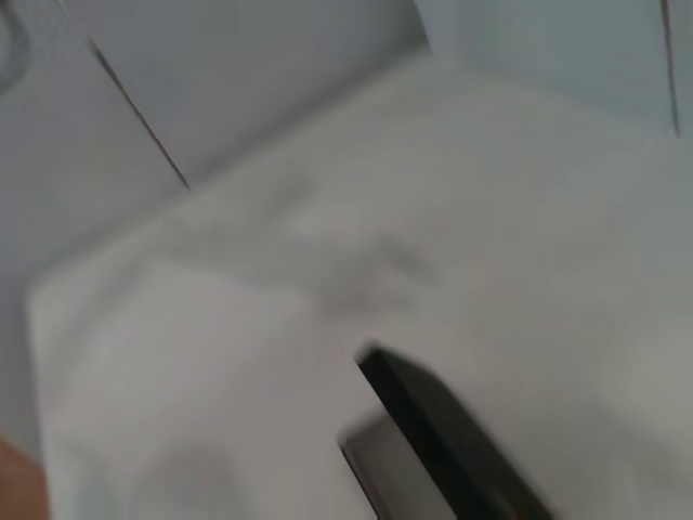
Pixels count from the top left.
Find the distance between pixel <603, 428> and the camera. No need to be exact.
38 cm

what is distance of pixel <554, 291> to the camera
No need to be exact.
46 cm

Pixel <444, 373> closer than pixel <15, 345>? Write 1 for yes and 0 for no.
1

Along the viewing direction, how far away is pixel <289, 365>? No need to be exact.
49 cm

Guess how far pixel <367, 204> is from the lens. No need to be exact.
61 cm

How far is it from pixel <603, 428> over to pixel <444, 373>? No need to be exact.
11 cm

